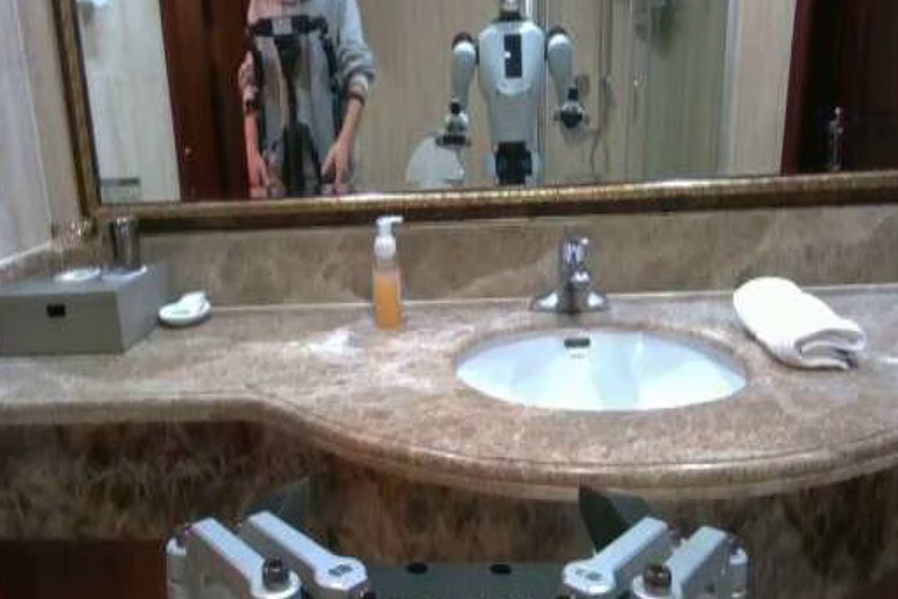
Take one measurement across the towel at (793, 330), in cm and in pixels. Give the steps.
True size ≈ 10.1 cm
Edges: (777, 357), (814, 297)
Apparent size = √((814 − 777)² + (357 − 297)²) = 70 px
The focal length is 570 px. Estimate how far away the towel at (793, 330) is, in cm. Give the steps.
Depth = focal length × true size / apparent size = 570 × 10.1 / 70 = 82.2 cm
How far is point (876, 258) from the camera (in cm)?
110.0
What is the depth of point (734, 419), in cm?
71.4
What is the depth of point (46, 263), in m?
1.169
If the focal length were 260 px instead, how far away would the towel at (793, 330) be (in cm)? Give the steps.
Depth = focal length × true size / apparent size = 260 × 10.1 / 70 = 37.5 cm
